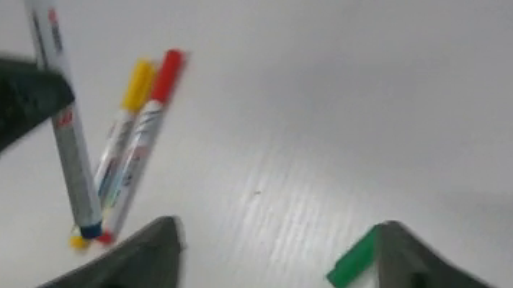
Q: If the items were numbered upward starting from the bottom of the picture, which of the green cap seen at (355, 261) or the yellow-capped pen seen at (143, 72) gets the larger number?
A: the yellow-capped pen
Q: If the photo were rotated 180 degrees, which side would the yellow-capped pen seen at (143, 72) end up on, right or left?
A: right
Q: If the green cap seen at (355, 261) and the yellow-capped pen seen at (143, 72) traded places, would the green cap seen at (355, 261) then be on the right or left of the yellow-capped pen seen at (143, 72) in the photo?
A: left
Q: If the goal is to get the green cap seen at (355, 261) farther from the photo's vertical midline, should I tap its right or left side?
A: left
